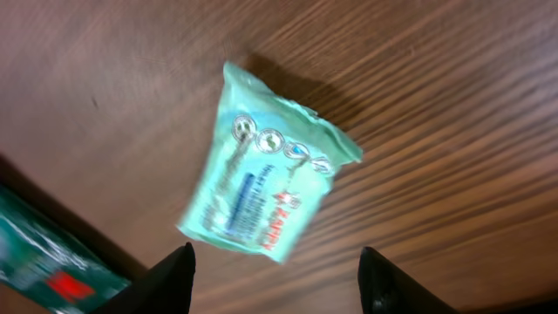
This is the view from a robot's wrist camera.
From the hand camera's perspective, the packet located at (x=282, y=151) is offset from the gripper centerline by 0.5 in up.
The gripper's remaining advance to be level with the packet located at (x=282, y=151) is 2.5 in.
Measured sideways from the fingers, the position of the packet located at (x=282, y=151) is 0.1 in to the right.
